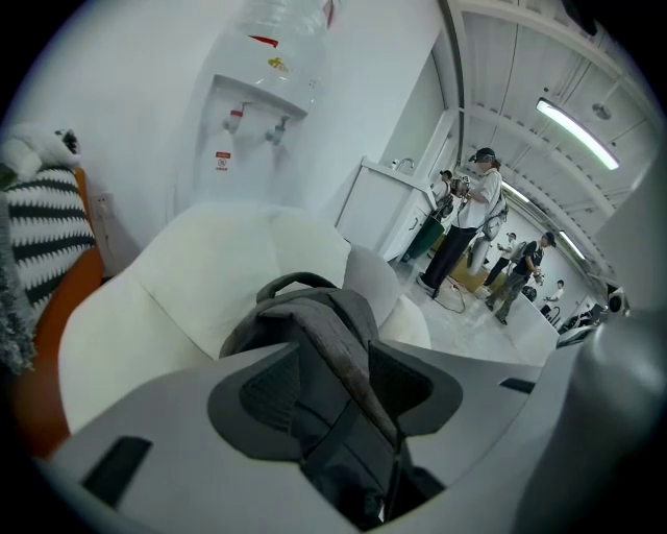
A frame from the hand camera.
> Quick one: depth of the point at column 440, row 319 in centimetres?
Around 117.1 centimetres
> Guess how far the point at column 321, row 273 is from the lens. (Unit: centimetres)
Around 37.1 centimetres
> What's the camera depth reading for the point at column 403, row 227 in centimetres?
Around 102.0 centimetres
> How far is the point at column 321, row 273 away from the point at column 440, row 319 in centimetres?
Around 131.5 centimetres
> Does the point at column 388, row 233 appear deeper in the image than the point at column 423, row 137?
No
